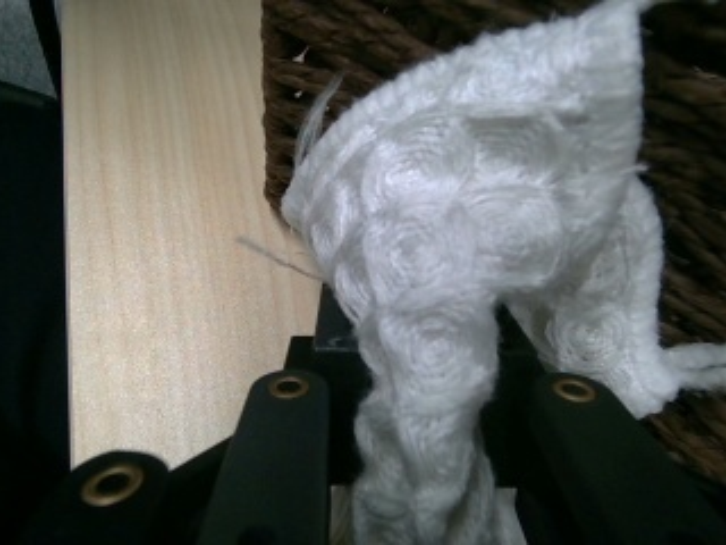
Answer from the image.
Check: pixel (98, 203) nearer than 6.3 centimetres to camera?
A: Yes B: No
B
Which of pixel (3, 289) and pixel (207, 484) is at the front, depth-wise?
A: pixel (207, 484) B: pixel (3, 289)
A
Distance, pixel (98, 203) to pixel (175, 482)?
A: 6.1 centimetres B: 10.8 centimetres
B
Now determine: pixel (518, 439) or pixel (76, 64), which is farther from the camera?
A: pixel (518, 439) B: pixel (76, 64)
B
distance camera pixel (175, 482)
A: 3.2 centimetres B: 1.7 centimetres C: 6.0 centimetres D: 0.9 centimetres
C
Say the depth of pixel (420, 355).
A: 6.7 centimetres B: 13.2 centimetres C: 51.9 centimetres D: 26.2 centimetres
A
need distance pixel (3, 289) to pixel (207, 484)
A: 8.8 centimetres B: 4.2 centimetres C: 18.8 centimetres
C
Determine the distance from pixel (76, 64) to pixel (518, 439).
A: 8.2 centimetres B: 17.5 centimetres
B
